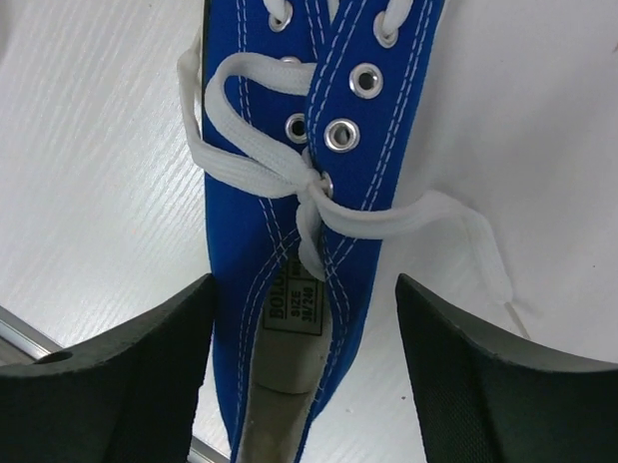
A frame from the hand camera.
Point (386, 453) and point (231, 294): which one is nearer to the camera?
[A] point (231, 294)
[B] point (386, 453)
[A]
I'd like the distance from the camera to point (553, 110).
[A] 15.7 cm
[B] 4.3 cm
[C] 30.0 cm
[D] 8.3 cm
[A]
Estimate how far from the lens point (467, 116) is.
[A] 16.1 cm
[B] 44.9 cm
[C] 26.9 cm
[A]
